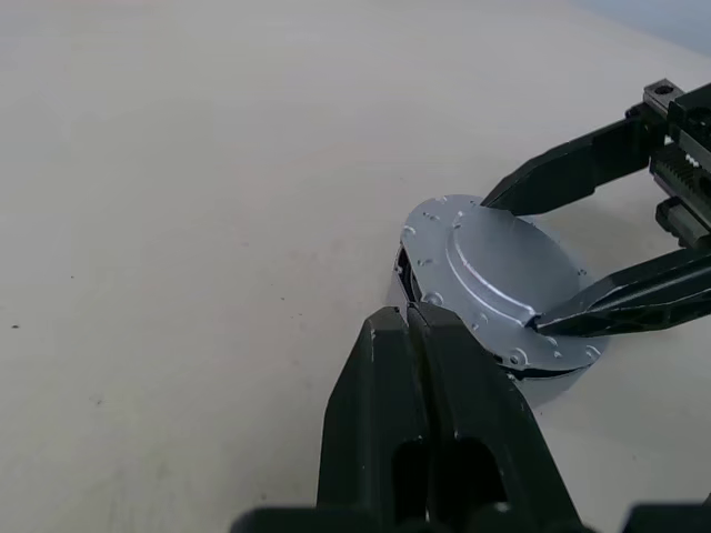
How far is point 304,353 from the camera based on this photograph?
6.50 inches

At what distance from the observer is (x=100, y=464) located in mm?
129

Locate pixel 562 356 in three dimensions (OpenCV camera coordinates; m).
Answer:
(0.070, 0.029, 0.147)

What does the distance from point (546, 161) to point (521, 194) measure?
0.02 meters

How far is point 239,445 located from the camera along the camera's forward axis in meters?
0.14

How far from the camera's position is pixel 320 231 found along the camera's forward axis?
207mm

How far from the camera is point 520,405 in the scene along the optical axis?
66 millimetres

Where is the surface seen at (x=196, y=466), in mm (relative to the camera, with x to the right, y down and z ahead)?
(-48, 60, 132)

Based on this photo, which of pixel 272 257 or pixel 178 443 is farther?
pixel 272 257

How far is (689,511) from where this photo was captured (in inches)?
1.98

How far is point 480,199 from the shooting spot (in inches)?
7.90

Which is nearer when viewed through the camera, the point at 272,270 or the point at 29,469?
the point at 29,469

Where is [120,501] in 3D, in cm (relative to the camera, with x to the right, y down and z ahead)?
(-6.7, 6.6, 12.4)

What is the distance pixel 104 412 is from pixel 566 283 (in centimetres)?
17.0

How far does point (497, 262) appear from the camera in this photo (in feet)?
0.55

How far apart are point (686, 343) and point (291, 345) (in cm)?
18.3

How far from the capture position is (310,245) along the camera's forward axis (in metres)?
0.20

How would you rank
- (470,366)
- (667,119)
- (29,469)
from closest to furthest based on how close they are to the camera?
(470,366) < (29,469) < (667,119)

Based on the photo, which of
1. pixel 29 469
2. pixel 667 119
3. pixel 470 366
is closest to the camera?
pixel 470 366

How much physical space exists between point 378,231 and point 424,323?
13.3cm

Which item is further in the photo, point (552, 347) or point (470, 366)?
point (552, 347)
